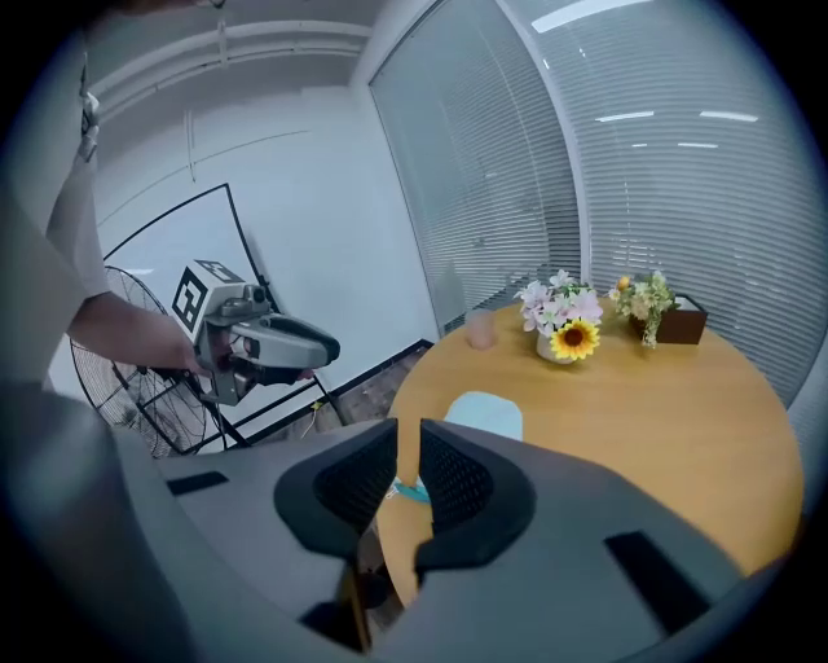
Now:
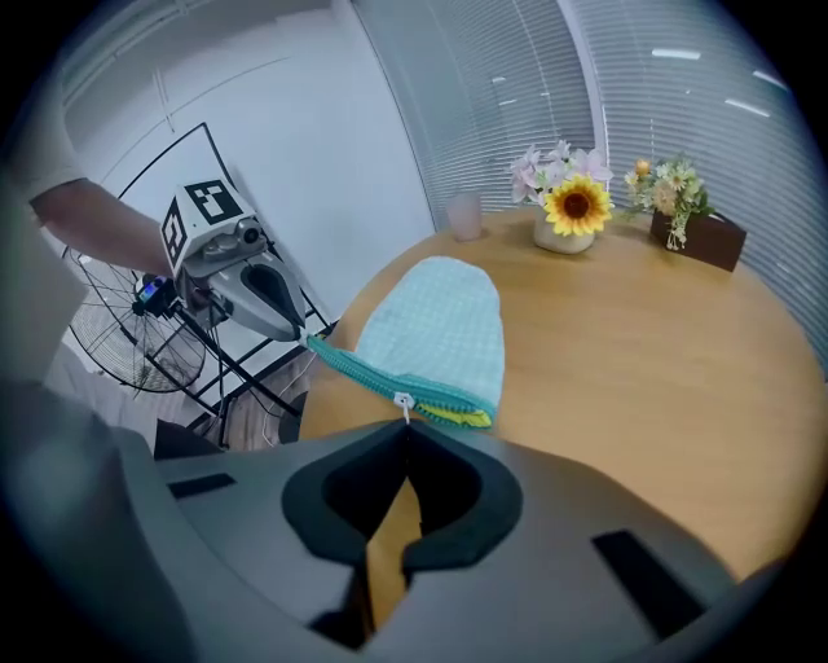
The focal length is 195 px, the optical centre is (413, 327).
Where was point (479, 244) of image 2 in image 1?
[492, 352]
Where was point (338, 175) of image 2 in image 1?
[344, 250]
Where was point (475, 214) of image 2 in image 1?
[488, 326]
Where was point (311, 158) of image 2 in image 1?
[320, 232]
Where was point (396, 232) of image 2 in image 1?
[395, 304]
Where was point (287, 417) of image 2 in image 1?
hidden
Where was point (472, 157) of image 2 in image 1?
[469, 245]
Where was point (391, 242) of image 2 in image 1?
[390, 314]
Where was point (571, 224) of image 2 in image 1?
[569, 351]
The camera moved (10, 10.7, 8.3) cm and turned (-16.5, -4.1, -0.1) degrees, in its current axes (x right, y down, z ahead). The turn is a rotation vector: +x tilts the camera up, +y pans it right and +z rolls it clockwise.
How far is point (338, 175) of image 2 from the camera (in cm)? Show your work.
In image 1: (344, 250)
Lens distortion: too large to triangulate
Depth ~ 115.1 cm
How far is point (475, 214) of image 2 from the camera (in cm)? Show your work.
In image 1: (488, 326)
Lens distortion: too large to triangulate
Depth ~ 38.7 cm
